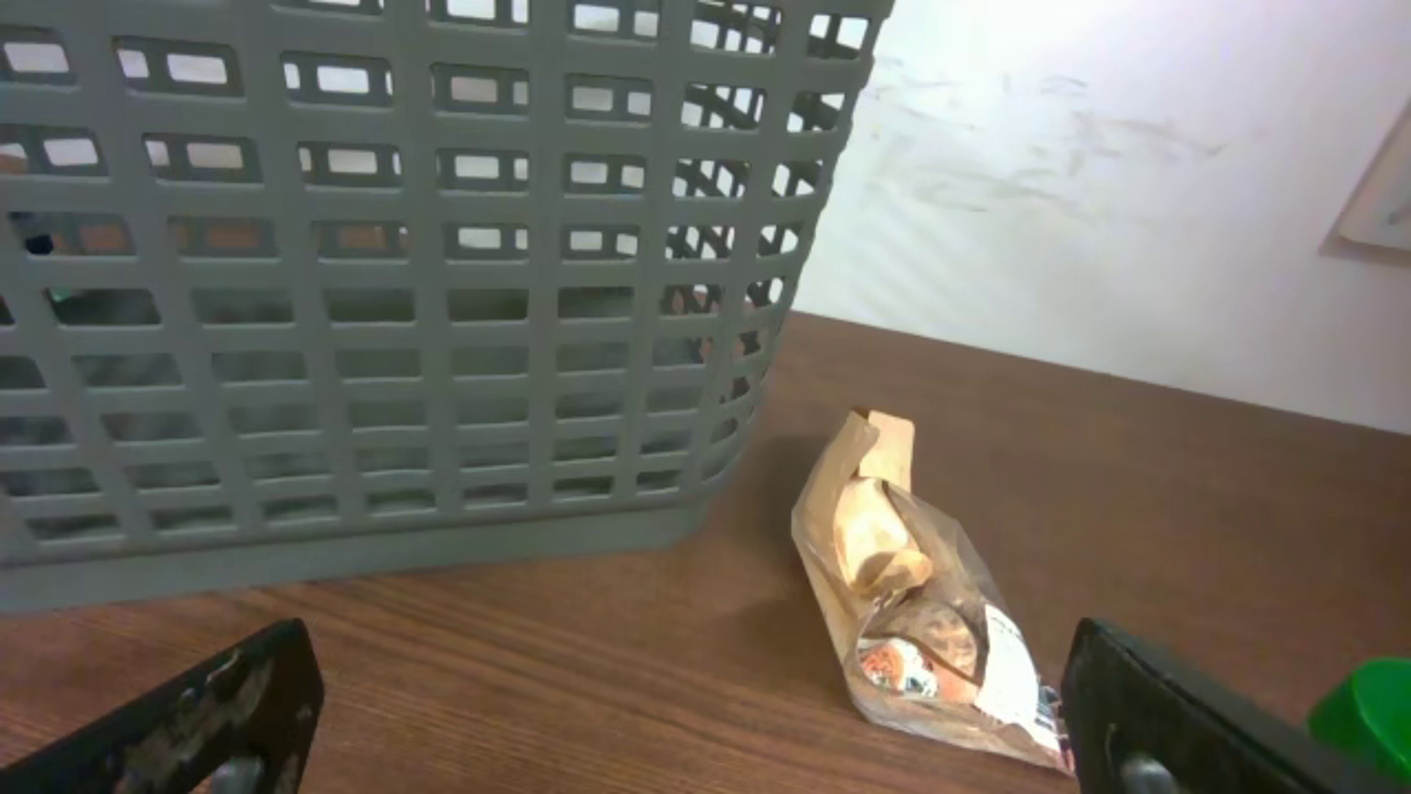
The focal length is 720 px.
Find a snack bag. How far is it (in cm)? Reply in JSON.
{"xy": [929, 640], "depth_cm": 26.2}
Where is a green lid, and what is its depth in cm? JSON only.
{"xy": [1359, 720], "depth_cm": 21.7}
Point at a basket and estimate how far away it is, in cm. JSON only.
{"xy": [408, 230], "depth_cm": 21.3}
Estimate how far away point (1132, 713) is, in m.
0.077
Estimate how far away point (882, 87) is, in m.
0.526
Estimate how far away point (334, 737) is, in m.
0.255
